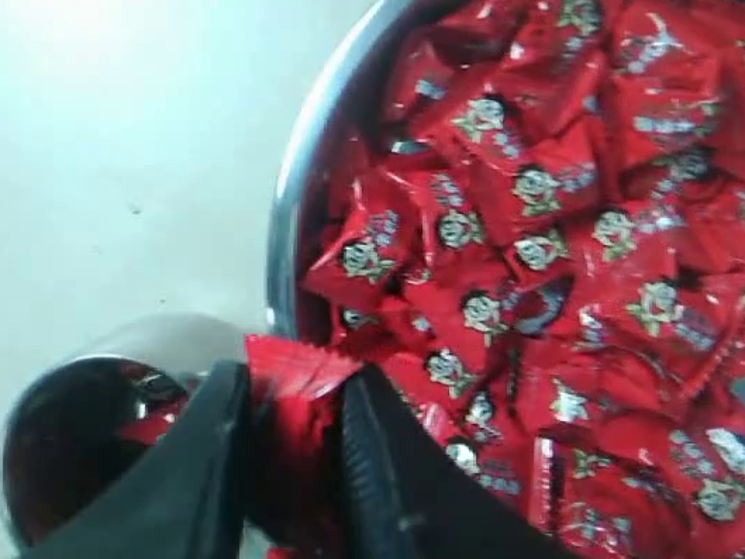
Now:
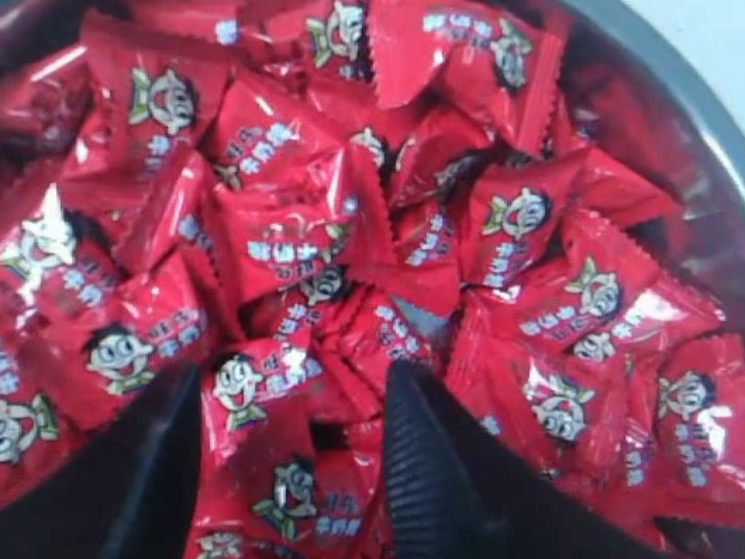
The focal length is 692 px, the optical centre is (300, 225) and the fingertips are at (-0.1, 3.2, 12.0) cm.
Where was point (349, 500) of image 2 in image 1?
[704, 321]
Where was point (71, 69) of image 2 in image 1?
out of view
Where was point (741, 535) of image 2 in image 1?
out of view
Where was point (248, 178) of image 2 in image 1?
[635, 74]
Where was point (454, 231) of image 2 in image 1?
out of view
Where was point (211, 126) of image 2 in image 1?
[611, 34]
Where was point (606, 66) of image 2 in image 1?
out of view
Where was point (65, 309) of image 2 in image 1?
[495, 157]
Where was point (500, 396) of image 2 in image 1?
out of view
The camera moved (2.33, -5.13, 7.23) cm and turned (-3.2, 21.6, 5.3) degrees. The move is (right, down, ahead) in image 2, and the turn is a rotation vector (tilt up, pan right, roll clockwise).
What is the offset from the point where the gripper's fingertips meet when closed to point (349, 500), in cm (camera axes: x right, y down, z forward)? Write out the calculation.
Match in image 1: (704, 321)
Lens distortion: small
Corrected for the turn = (704, 321) rotated by (3.2, -21.6, -5.3) degrees = (409, 250)
Parallax in y = 250 - 500 = -250 px
Pixels from centre = 250 - 225 = 25 px
Depth = (focal length * move down - pixels from centre * move ahead) / parallax = (692 * (-5.13) - 25 * 7.23) / (-250) = (-3549.96 - 180.75) / (-250) = -3730.71 / (-250) = 14.9 cm
Right of the camera = (x - centre x) * depth / focal length = (349 - 300) * 14.9 / 692 = 1.1 cm
Down from the camera = (y - centre y) * depth / focal length = (500 - 225) * 14.9 / 692 = 5.9 cm
From the fingertips = (right, down, depth) - fingertips = (1.1, 5.9, 14.9) - (-0.1, 3.2, 12.0) = (1.2, 2.7, 2.9) cm
If I closed now, would that point be between the fingertips? no
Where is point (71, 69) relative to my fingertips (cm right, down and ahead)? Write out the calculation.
Match in image 1: out of view, so can't triangulate
Estimated depth ~ 13.6 cm
Right of the camera = (x - centre x) * depth / focal length = (71 - 300) * 13.6 / 692 = -4.5 cm
Down from the camera = (y - centre y) * depth / focal length = (69 - 225) * 13.6 / 692 = -3.1 cm
From the fingertips = (right, down, depth) - fingertips = (-4.5, -3.1, 13.6) - (-0.1, 3.2, 12.0) = (-4.4, -6.3, 1.6) cm
If I closed now, would that point be between the fingertips? no
